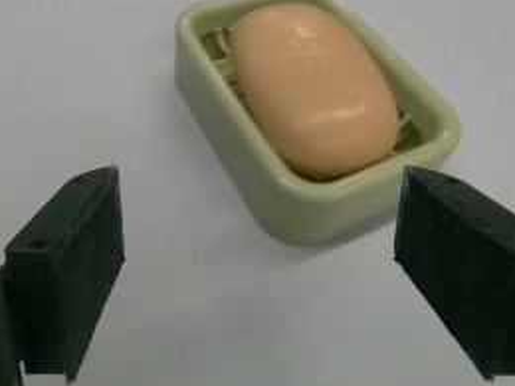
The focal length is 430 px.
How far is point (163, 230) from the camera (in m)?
0.173
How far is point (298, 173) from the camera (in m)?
0.167
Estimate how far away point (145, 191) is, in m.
0.184
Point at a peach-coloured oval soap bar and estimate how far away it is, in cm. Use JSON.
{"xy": [317, 96], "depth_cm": 16.7}
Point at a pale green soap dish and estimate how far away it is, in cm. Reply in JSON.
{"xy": [306, 210], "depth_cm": 15.5}
